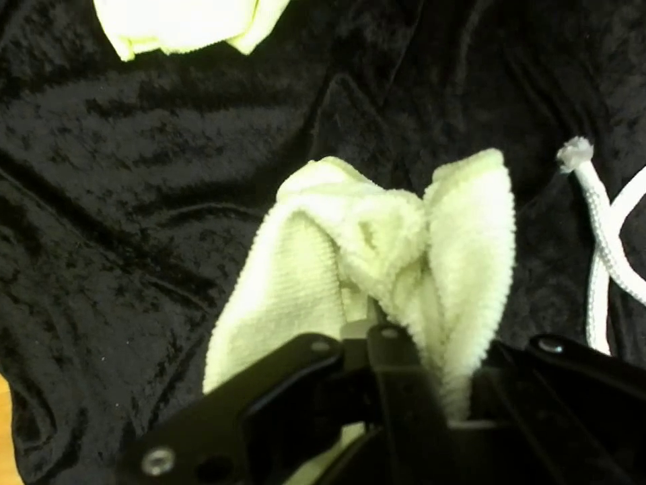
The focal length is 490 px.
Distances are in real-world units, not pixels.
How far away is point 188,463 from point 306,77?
0.33 m

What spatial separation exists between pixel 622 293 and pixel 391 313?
13.08 inches

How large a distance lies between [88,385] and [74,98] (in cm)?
23.5

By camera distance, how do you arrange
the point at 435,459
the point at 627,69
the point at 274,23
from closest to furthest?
the point at 435,459, the point at 274,23, the point at 627,69

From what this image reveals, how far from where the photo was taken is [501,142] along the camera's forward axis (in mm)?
380

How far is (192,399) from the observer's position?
1.365ft

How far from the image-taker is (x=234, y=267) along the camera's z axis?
0.40 metres

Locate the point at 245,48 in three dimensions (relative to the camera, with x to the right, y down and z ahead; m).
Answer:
(-0.054, -0.136, 0.347)

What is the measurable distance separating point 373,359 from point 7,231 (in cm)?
39.1

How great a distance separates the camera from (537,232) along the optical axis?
0.39m

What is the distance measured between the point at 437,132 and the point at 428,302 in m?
0.27

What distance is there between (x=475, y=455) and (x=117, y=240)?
0.36m

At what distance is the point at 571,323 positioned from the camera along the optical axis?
401mm

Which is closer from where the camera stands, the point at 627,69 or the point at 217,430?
the point at 217,430

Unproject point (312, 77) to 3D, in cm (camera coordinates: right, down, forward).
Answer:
(-0.8, -12.5, 37.4)

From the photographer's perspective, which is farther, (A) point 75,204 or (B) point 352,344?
(A) point 75,204

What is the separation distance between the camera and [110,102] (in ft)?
1.25

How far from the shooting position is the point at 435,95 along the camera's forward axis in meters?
0.38

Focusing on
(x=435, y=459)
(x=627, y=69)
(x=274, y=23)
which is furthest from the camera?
(x=627, y=69)

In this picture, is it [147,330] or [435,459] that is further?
[147,330]

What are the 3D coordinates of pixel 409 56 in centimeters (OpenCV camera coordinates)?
(6.4, -13.9, 37.2)

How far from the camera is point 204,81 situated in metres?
0.38

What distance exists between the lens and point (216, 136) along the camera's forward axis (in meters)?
0.38
